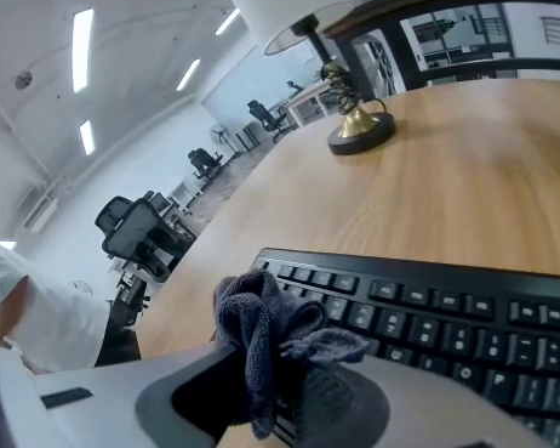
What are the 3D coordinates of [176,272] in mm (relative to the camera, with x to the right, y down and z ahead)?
(-238, 107, 372)

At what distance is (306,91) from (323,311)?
8.138 ft

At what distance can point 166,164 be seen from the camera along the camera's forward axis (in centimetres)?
453.2

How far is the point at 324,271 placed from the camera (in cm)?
14.0

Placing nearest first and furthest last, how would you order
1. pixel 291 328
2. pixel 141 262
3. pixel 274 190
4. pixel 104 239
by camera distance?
pixel 291 328 → pixel 274 190 → pixel 104 239 → pixel 141 262

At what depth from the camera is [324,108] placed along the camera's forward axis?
2650mm

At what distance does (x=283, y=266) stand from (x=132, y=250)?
155.3 cm

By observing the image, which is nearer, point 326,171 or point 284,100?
point 326,171

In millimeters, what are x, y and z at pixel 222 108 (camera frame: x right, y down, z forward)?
(-1684, -3544, 5034)

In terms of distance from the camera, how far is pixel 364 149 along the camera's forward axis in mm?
284

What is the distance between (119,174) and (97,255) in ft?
6.906

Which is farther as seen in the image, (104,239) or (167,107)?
(167,107)

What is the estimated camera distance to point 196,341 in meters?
0.185

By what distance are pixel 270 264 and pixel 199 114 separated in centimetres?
655.2

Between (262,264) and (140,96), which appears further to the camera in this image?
(140,96)

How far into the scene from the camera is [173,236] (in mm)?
1403

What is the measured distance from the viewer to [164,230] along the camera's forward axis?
1.351m

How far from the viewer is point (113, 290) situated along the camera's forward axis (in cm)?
337.6

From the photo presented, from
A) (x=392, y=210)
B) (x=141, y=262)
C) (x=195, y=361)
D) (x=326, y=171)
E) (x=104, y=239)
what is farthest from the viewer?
(x=141, y=262)

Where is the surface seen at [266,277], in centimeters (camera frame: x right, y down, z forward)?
(-0.7, 2.8, 9.4)

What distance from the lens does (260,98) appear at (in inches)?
180.07

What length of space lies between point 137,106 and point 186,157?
1.964 meters

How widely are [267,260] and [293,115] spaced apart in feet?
7.664
